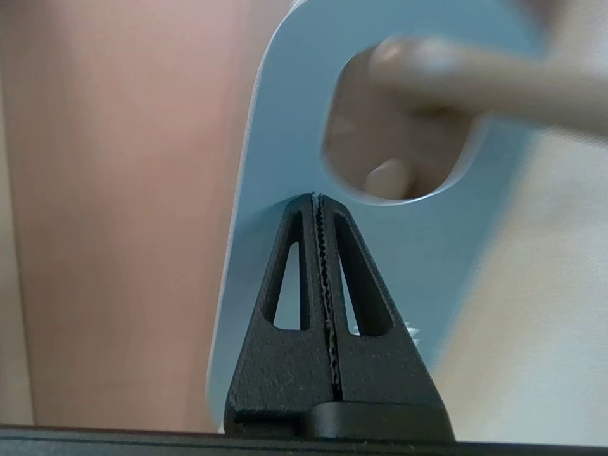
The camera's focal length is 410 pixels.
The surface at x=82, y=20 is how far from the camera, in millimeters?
Around 260 mm.
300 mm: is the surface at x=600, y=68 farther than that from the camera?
nope
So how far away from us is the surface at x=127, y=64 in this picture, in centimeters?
25.7 cm from the camera.
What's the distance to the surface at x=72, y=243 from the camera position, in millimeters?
Approximately 344 mm.
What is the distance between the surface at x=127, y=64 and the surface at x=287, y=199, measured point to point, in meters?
Looks like 0.190 m.
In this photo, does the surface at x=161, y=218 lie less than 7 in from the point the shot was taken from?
nope
